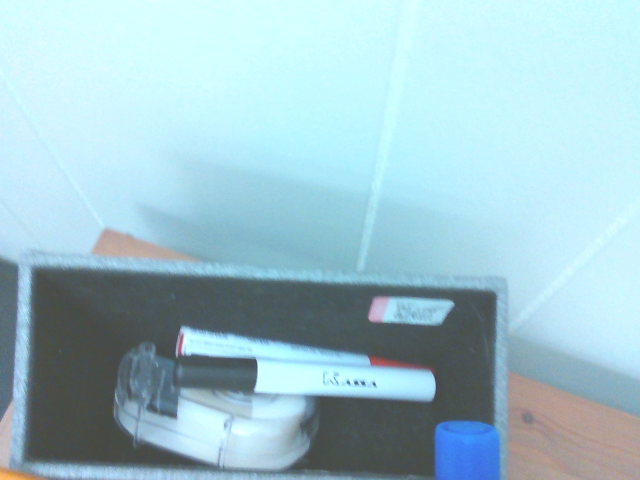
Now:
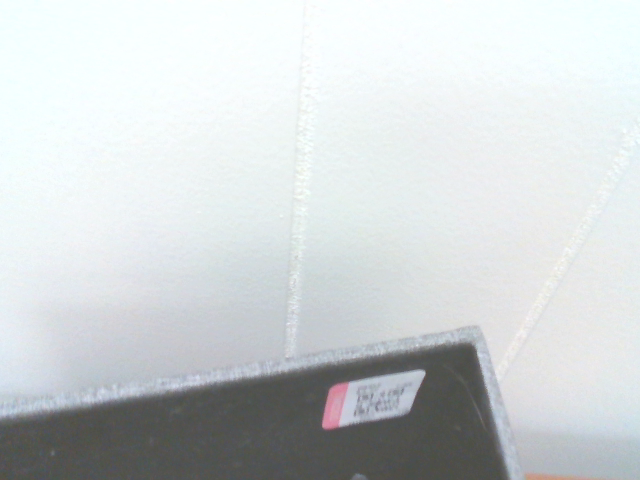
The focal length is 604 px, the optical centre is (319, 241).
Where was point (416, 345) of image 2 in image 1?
[447, 284]
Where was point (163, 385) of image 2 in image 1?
[251, 272]
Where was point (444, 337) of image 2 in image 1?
[472, 282]
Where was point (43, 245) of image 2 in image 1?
[182, 118]
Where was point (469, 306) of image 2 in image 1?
[523, 243]
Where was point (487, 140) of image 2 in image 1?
[563, 128]
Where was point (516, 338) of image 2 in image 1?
[560, 275]
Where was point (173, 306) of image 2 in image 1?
[276, 182]
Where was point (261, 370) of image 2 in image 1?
[322, 277]
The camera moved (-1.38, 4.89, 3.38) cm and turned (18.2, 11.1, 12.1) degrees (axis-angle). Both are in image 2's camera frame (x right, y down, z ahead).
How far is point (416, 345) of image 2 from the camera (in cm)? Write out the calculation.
Match in image 1: (447, 284)
Lens distortion: small
Corrected for the turn = (447, 284) rotated by (-18.2, -11.1, -12.1) degrees = (360, 466)
Parallax in y = 466 - 345 = 121 px
Pixels from centre = 466 - 241 = 225 px
Depth = (focal length × move down - pixels from centre × move ahead) / parallax = (604 × 4.89 - 225 × 3.38) / 121 = (2953.56 - 760.5) / 121 = 2193.06 / 121 = 18.1 cm
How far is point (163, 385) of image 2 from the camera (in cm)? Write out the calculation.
Match in image 1: (251, 272)
Lens distortion: small
Corrected for the turn = (251, 272) rotated by (-18.2, -11.1, -12.1) degrees = (149, 509)
Parallax in y = 509 - 385 = 124 px
Pixels from centre = 509 - 241 = 268 px
Depth = (focal length × move down - pixels from centre × move ahead) / parallax = (604 × 4.89 - 268 × 3.38) / 124 = (2953.56 - 905.84) / 124 = 2047.72 / 124 = 16.5 cm
